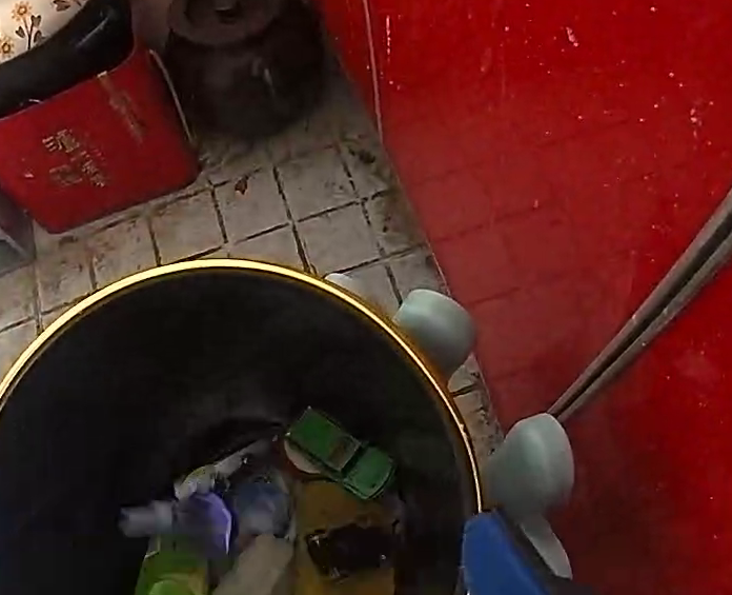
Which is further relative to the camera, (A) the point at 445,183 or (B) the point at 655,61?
(A) the point at 445,183

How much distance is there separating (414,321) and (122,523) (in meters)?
0.250

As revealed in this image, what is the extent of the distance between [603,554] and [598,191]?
25.8 centimetres

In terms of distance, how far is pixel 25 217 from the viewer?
0.877 metres

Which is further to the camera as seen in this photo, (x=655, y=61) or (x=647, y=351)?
(x=647, y=351)

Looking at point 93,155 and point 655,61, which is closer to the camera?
point 655,61

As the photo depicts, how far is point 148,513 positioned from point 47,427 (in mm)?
144

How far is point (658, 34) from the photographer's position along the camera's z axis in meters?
0.186

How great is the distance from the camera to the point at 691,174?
0.201 meters

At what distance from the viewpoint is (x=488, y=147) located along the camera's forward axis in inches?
16.01

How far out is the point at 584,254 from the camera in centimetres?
31.8

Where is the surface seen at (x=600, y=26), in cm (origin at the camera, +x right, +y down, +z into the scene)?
(9.4, -10.2, 22.1)

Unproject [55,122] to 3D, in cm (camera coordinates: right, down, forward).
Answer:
(-36.6, -22.0, 69.7)

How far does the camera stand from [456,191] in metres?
0.519

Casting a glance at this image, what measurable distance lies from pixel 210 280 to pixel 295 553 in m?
0.228

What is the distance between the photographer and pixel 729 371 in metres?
0.210

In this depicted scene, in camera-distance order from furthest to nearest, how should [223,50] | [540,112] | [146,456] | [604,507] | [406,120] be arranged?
[223,50]
[406,120]
[146,456]
[604,507]
[540,112]

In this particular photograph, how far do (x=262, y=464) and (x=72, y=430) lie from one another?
0.173 meters

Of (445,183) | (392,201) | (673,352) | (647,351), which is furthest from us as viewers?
(392,201)

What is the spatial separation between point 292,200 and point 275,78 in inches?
6.87

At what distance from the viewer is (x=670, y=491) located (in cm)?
28.2

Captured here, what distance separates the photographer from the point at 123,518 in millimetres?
404

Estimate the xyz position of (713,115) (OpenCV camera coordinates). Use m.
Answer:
(0.112, -0.057, 0.176)
